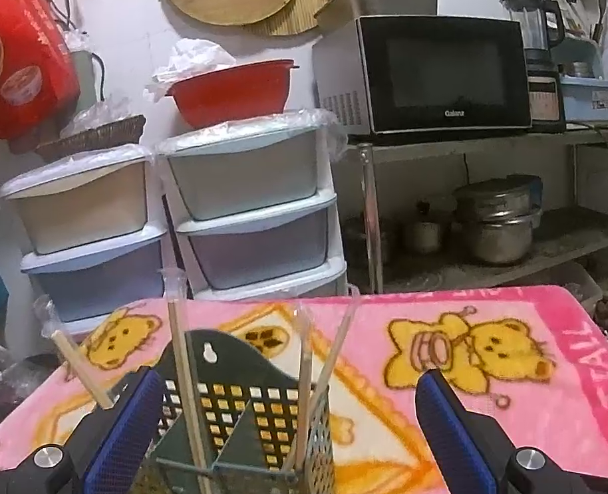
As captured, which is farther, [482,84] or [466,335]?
[482,84]

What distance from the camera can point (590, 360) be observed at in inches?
15.24

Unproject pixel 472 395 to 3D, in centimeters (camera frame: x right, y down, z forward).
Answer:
(18.1, 15.5, 38.9)

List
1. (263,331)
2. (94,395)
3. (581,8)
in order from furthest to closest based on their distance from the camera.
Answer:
(581,8), (263,331), (94,395)

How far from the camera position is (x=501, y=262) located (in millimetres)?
1009

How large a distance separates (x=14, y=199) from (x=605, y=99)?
5.556ft

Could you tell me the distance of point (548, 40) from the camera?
0.90m

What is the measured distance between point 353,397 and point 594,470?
0.27 m

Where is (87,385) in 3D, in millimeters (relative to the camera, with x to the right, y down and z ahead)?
(-165, 104, 267)

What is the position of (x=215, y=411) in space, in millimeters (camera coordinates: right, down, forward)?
(-70, 131, 301)

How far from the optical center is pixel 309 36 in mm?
1067

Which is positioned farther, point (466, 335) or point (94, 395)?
point (466, 335)

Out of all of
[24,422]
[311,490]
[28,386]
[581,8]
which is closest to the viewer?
[311,490]

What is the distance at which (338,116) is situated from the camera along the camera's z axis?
97.6 centimetres

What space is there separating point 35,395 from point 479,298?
2.268ft

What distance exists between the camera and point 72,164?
695 millimetres

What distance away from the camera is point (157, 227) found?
0.81 meters

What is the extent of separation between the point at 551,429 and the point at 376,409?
7.29 inches

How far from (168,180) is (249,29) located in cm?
52.7

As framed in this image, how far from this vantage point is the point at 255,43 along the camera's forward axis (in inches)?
40.81

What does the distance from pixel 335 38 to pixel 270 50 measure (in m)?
0.23

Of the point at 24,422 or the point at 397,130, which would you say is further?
the point at 397,130

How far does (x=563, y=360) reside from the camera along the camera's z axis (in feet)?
1.32
